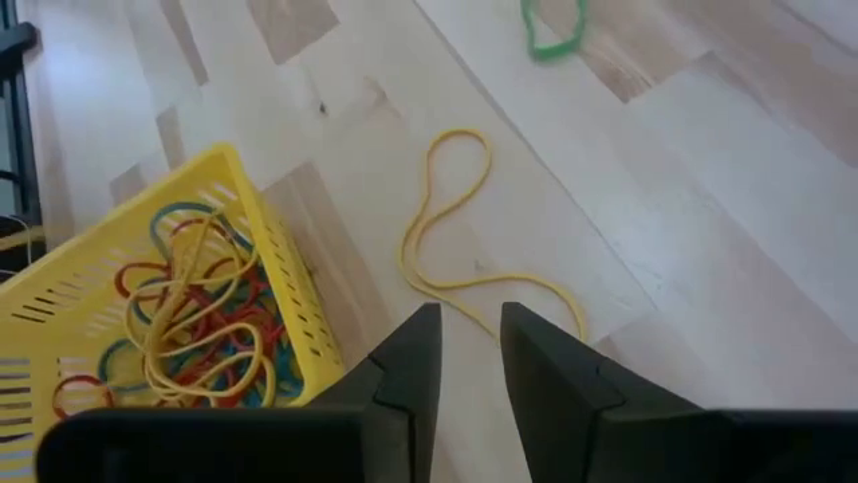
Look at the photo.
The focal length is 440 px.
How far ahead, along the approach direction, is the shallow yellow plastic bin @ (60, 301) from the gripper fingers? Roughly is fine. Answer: 81 millimeters
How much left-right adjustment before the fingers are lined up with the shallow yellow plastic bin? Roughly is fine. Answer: left by 181 millimeters
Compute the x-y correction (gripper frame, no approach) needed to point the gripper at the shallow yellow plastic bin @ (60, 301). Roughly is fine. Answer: left by 181 millimeters, then down by 38 millimeters
